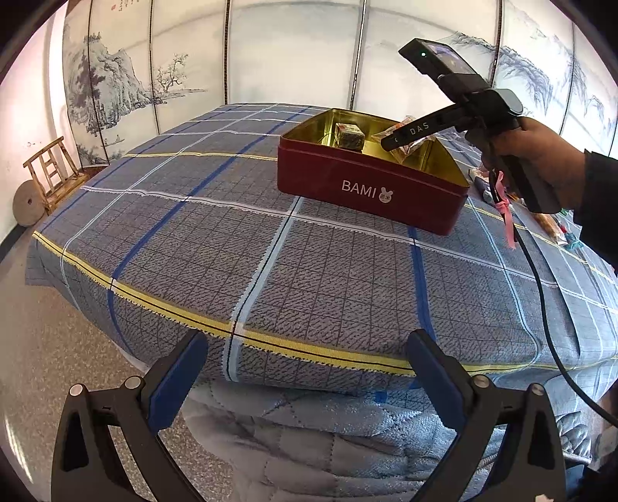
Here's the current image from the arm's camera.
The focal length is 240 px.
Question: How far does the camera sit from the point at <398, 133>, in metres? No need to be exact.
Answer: 0.21

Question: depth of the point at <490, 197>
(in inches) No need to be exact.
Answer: 10

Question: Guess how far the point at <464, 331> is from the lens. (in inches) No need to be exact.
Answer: 5

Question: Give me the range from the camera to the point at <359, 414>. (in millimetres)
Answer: 132

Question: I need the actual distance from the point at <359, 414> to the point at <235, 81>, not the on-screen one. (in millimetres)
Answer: 1043

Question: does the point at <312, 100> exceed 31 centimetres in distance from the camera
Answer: yep

